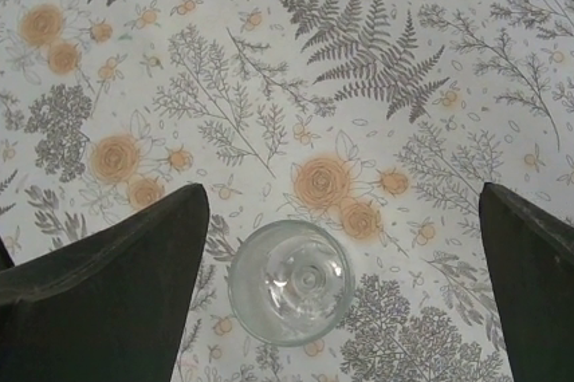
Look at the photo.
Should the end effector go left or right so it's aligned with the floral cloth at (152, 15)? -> I'm going with left.
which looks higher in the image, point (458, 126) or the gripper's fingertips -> In the image, point (458, 126) appears higher than the gripper's fingertips.
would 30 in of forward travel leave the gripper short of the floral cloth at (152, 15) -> No.
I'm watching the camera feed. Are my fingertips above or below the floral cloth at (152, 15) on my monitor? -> The fingertips appear below the floral cloth at (152, 15) in the image.
